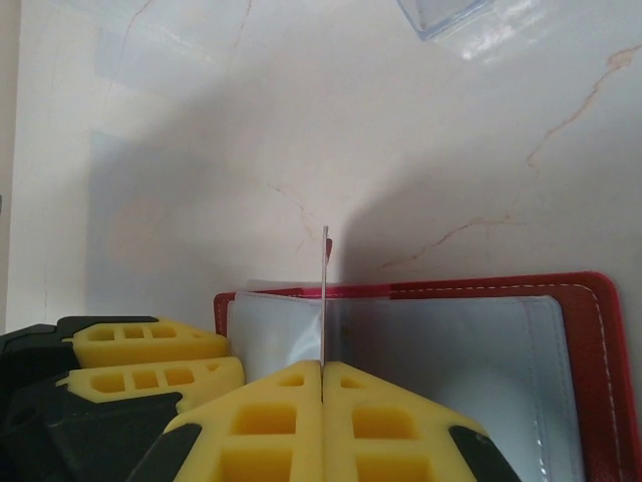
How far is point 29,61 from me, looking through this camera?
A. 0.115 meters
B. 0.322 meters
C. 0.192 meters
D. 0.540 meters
D
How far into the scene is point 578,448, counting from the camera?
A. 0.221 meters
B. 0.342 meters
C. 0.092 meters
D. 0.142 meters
C
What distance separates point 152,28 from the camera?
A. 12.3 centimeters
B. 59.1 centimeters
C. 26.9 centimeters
C
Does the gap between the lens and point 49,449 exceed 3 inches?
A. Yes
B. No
A
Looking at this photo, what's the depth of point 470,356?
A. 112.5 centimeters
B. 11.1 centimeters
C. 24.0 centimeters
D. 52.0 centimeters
B
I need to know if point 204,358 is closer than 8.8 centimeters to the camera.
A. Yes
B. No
B
